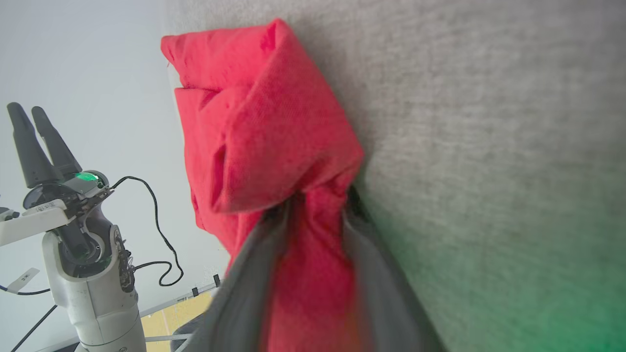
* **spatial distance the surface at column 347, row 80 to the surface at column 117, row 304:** 356 millimetres
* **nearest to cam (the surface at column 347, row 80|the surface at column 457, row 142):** the surface at column 457, row 142
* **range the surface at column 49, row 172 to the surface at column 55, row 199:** 26 millimetres
